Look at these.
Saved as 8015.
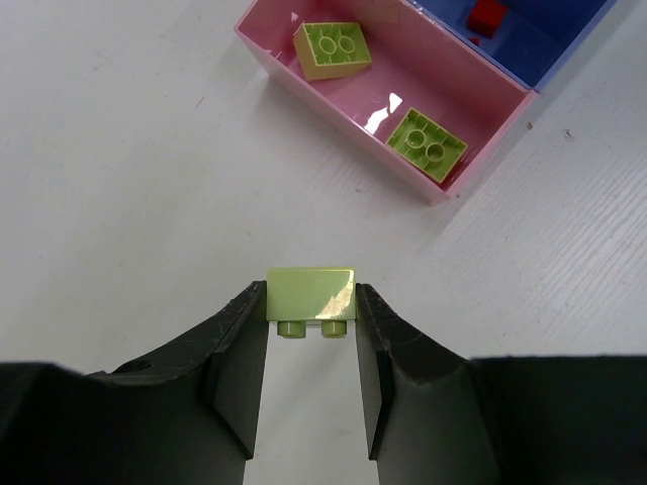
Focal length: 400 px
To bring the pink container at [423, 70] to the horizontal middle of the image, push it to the left.
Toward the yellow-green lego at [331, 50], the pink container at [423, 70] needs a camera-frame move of 2.6 inches to the left, 0.6 inches up and 0.0 inches forward.
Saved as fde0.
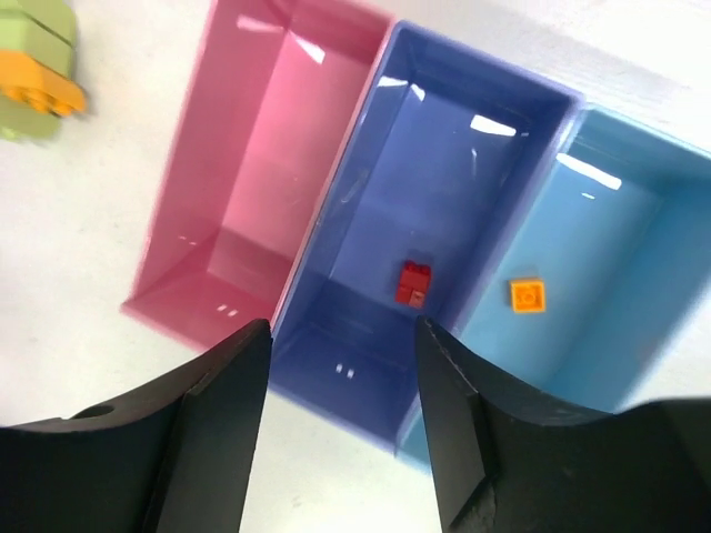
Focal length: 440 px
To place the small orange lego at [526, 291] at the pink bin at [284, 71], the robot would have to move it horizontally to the left in the image.
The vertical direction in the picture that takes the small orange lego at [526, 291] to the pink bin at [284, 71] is up.
